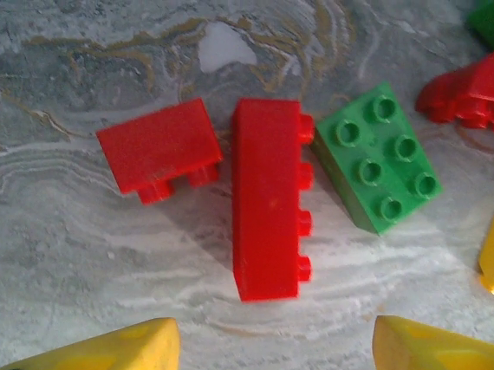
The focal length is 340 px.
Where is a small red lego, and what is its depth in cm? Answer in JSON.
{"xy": [160, 146], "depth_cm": 9.8}
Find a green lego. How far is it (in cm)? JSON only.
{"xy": [368, 151], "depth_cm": 12.4}
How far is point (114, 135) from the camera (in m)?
0.10
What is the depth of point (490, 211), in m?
0.16
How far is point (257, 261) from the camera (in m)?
0.11
